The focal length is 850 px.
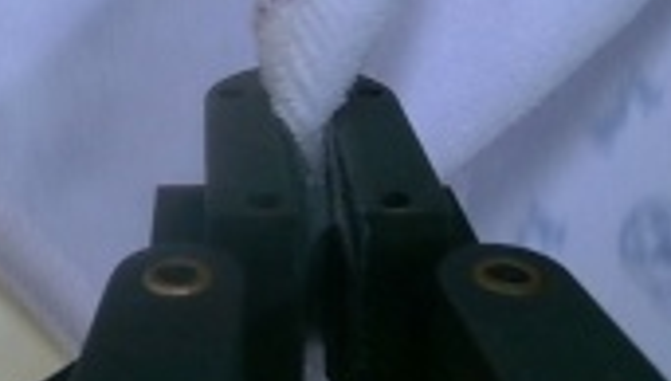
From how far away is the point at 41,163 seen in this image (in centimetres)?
15.6

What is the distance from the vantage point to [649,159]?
204 millimetres

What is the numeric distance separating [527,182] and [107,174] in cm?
8.9

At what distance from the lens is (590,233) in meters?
0.193

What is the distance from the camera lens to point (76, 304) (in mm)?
148

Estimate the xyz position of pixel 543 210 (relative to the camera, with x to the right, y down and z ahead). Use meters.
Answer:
(0.043, 0.003, 0.191)

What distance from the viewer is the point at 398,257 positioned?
0.080 m

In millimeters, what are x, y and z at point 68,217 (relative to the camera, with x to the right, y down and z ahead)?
(-50, 5, 156)

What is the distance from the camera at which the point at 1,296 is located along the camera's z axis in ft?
0.493

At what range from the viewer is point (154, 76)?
6.80 inches

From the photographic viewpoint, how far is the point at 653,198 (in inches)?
7.92

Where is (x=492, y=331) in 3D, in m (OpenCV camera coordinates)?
(0.011, 0.010, 0.068)

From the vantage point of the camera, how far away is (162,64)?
17.4cm
